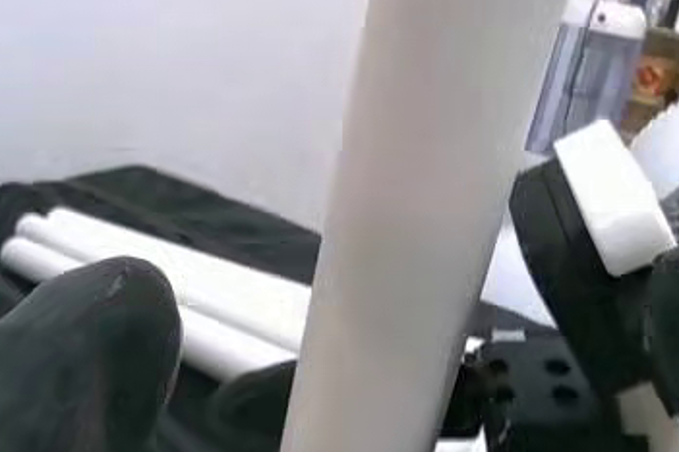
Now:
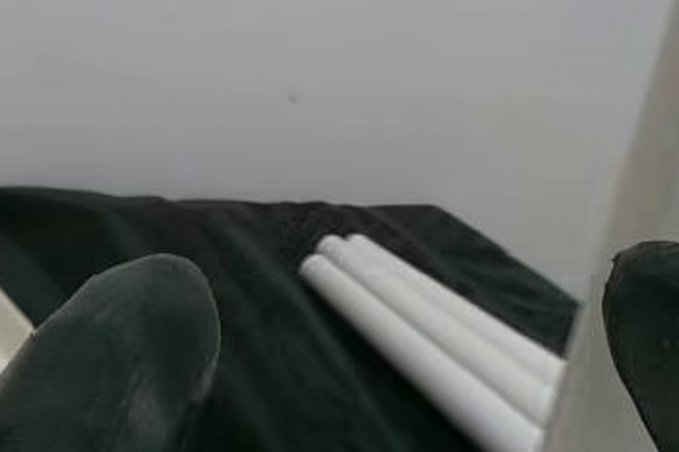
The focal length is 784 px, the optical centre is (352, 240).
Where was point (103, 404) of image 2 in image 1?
on the gripper
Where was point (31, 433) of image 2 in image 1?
on the gripper
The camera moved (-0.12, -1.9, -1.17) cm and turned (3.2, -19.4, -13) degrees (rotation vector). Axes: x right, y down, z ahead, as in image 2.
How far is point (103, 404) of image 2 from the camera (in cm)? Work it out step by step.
Same point in image 1: it moves with the camera, so can't triangulate
Depth ≈ 6.6 cm
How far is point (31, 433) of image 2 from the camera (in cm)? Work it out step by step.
Same point in image 1: it moves with the camera, so can't triangulate
Depth ≈ 6.2 cm
